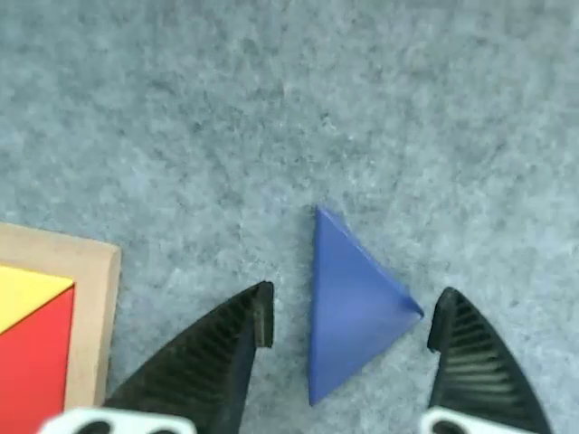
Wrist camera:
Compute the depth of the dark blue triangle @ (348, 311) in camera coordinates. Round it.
~13 centimeters
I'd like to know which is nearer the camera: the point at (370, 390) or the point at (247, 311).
the point at (247, 311)
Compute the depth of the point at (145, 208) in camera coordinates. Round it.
~13 centimeters
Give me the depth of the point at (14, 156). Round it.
~13 centimeters
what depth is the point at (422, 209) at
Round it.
~13 centimeters
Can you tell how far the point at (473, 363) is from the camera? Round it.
~9 centimeters
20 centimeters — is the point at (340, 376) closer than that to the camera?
yes
